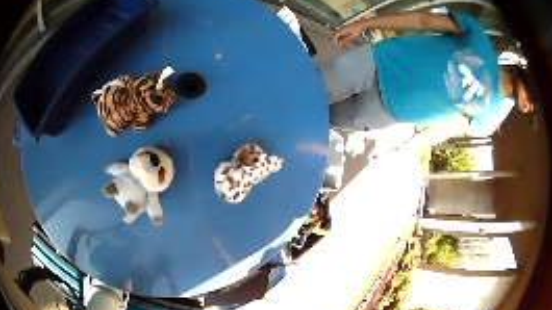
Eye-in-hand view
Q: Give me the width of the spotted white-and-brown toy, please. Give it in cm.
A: Probably around 9.0 centimetres.
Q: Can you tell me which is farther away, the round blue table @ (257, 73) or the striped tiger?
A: The round blue table.
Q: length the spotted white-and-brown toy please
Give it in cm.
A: I make the spotted white-and-brown toy about 13.5 centimetres.
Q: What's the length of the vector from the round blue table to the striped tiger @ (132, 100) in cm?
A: Looks like 35.3 centimetres.
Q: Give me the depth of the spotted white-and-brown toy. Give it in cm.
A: Close to 33.7 centimetres.
